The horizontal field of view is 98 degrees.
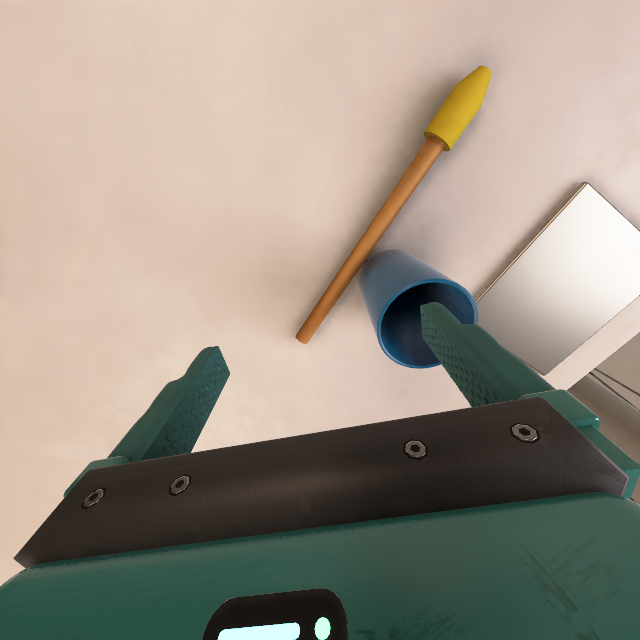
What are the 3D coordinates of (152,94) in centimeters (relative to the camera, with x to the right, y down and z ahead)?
(-13.7, -18.4, 22.4)

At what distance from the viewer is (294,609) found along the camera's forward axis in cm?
3.6

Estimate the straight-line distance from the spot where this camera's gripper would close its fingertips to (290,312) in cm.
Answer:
15.5

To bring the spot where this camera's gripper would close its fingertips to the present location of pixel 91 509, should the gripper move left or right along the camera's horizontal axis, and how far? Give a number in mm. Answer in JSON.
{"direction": "left", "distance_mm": 49}

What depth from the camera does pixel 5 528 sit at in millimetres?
474

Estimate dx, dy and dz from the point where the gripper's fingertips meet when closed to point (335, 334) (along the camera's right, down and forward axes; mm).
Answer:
(18, 5, 161)

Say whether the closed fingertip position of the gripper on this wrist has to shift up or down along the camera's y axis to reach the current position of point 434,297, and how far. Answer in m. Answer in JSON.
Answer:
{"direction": "up", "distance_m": 0.032}

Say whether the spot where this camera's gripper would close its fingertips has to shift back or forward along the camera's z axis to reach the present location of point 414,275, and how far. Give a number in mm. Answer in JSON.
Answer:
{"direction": "forward", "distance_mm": 32}

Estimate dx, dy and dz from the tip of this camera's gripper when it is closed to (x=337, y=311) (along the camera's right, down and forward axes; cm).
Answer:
(1.9, -2.1, 15.0)

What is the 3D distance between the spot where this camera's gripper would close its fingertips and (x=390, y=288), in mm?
69

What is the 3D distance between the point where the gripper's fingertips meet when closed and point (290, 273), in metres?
0.15

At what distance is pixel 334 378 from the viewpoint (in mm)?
339

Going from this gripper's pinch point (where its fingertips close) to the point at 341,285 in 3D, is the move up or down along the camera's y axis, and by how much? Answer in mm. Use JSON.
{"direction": "up", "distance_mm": 46}

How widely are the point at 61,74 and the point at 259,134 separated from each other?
16.0 centimetres

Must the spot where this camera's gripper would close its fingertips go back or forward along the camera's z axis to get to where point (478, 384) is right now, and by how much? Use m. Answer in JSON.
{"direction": "back", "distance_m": 0.061}

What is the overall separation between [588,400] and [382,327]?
2.617 ft

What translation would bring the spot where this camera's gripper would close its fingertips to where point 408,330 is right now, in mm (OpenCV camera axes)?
(81, -2, 97)

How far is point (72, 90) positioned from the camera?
0.22 meters

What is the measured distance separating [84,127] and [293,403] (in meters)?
0.34

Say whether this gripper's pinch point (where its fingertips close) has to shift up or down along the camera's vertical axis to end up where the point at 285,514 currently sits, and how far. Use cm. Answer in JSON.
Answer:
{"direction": "down", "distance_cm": 2.3}
